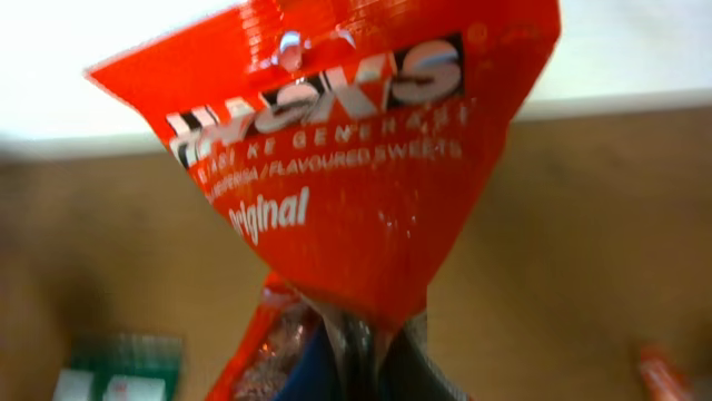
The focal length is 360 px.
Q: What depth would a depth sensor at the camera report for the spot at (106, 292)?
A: It's about 17.3 inches away.
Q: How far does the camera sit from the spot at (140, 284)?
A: Close to 17.3 inches.
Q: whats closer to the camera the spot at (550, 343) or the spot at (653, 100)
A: The spot at (550, 343), by the look of it.
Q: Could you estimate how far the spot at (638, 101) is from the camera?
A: Roughly 18.6 inches from the viewpoint.
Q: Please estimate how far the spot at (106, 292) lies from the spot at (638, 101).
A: approx 28.4 inches
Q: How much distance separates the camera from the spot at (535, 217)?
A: It's 16.9 inches away.
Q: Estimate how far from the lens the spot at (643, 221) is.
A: Its depth is about 16.4 inches.
